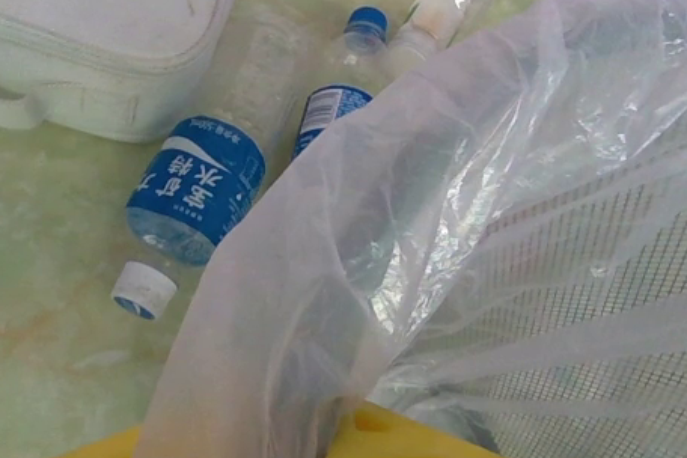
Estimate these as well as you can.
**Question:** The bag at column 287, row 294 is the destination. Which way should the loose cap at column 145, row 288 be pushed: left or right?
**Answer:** right

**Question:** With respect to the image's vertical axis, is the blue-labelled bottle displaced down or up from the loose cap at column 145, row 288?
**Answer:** up

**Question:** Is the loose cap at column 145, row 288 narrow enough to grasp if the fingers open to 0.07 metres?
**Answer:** yep

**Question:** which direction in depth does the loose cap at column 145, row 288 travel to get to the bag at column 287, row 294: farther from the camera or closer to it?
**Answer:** closer

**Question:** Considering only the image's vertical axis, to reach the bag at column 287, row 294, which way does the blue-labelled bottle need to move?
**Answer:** down

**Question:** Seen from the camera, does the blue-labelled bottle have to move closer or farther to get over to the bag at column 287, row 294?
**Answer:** closer

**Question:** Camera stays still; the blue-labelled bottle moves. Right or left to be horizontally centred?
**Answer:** right

